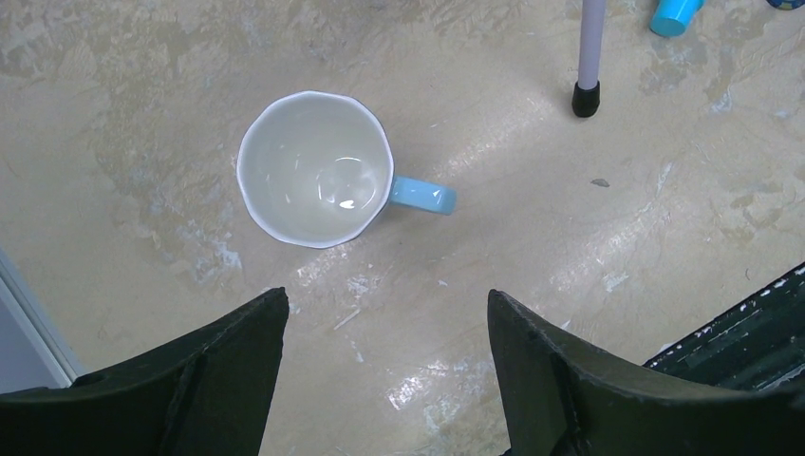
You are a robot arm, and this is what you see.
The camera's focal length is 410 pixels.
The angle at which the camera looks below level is 88°.
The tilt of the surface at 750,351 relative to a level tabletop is 3°.
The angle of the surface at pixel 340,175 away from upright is 74°.
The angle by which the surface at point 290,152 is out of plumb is 9°.
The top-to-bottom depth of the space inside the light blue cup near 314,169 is 4.1 inches.
